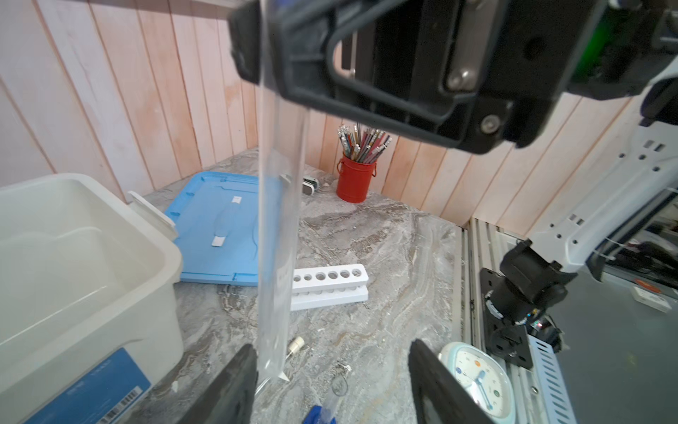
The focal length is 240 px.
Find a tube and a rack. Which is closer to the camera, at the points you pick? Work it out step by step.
Tube: at (280, 220), depth ≈ 8.4 cm
Rack: at (330, 284), depth ≈ 39.4 cm
Compare the depths: 8.4 < 39.4
Answer: tube
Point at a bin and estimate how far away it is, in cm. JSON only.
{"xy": [157, 234], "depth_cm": 24.7}
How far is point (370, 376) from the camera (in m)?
0.343
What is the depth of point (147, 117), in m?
0.512
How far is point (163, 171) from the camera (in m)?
0.581
